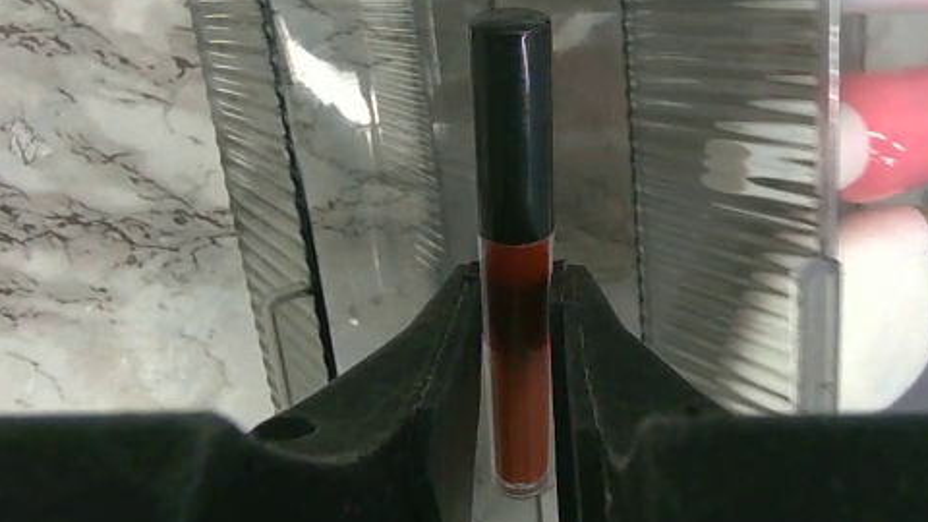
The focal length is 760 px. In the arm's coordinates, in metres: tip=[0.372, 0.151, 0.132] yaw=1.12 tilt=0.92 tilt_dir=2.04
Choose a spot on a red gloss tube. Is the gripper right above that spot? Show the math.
Red gloss tube: at (511, 41)
Where the gripper would land: (313, 195)
Gap right in the image ≈ -0.015 m (as if seen from straight overhead; perspective puts the point's pixel right of the landing spot)
Gap up in the image ≈ 0.046 m
Image right, in the arm's axes = (cos(yaw), sin(yaw)) = (cos(1.12), sin(1.12)) = (0.436, 0.900)
Image up, in the arm's axes = (-sin(yaw), cos(yaw)) = (-0.900, 0.436)
Move = gap right · image right + gap up · image up = -0.015 · (0.436, 0.900) + 0.046 · (-0.900, 0.436) = (-0.048, 0.007) m
New position = tip + move = (0.372, 0.151) + (-0.048, 0.007) = (0.324, 0.158) m
Length of the move = √((-0.048)² + 0.007²) = 0.049 m
Lined up (within 0.02 m)? 0.049 ≥ 0.02, so no
